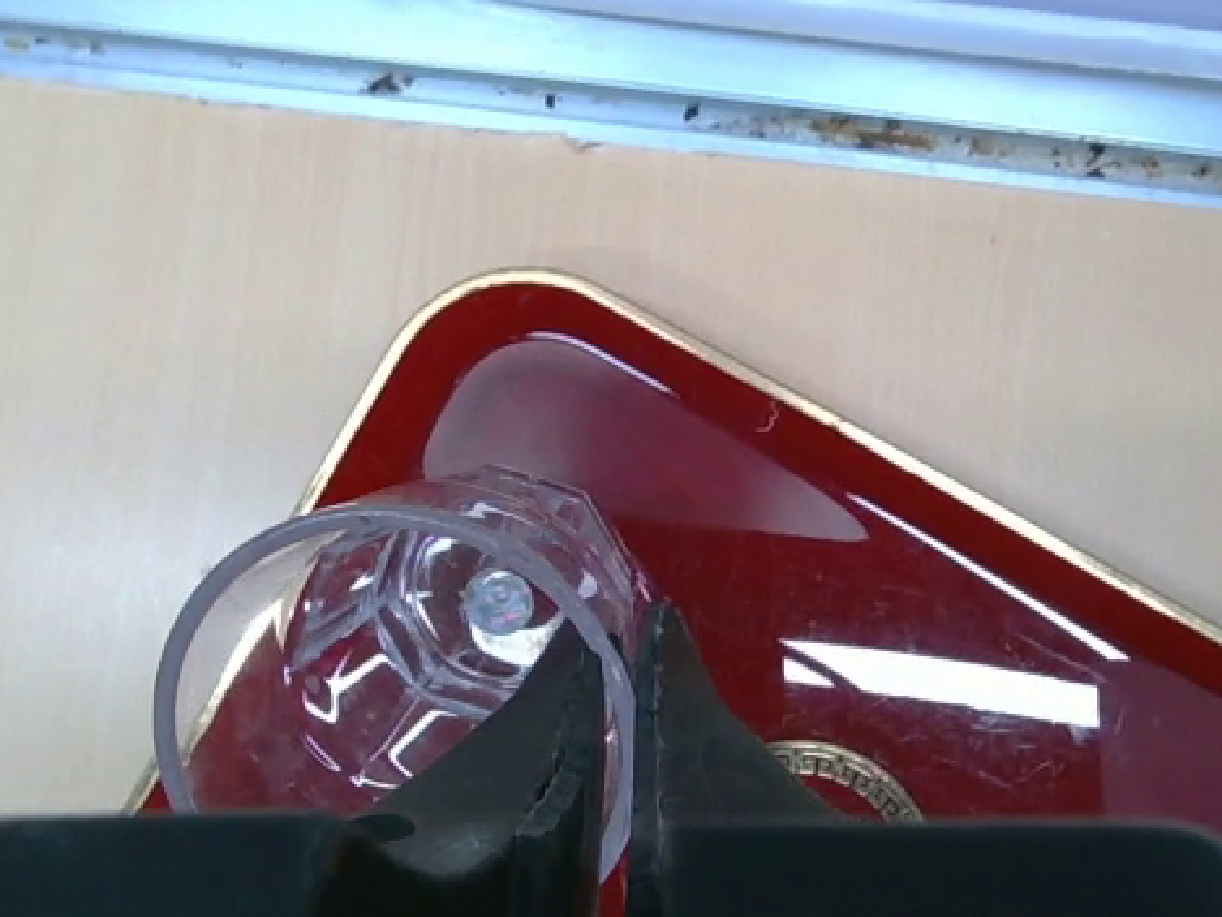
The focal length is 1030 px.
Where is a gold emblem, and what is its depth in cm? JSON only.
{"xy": [863, 775], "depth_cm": 20.5}
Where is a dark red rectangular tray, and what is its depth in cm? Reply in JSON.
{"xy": [928, 652], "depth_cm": 20.6}
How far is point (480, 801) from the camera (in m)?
0.081
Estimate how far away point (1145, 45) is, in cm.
22.2
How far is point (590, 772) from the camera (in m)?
0.089
